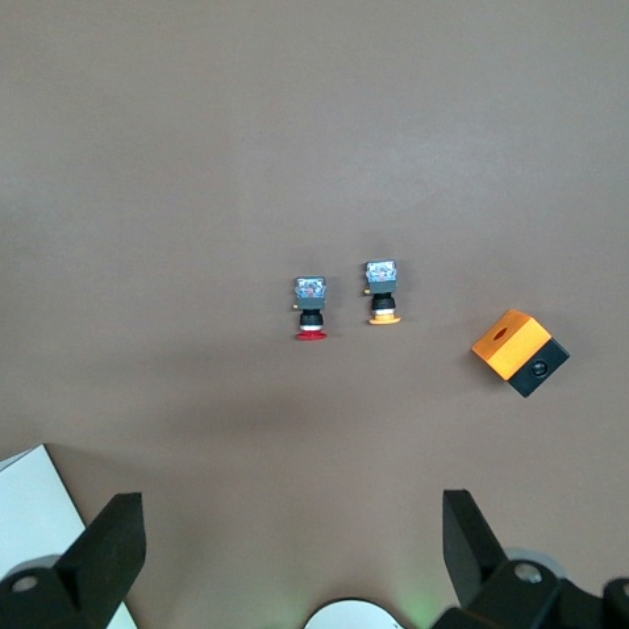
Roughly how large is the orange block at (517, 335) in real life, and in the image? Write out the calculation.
Physical size ≈ 6.9 cm
Edges: (490, 363), (533, 320)
Apparent size = √((533 − 490)² + (363 − 320)²) = 61 px
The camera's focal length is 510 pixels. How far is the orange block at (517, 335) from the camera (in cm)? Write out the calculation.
Distance = focal length × physical size ÷ apparent size = 510 × 6.9 ÷ 61 = 57.7 cm
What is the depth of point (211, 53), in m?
0.611
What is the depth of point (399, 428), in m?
0.671
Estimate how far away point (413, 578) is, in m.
0.701
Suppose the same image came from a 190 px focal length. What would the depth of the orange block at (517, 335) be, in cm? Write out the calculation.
Distance = focal length × physical size ÷ apparent size = 190 × 6.9 ÷ 61 = 21.5 cm
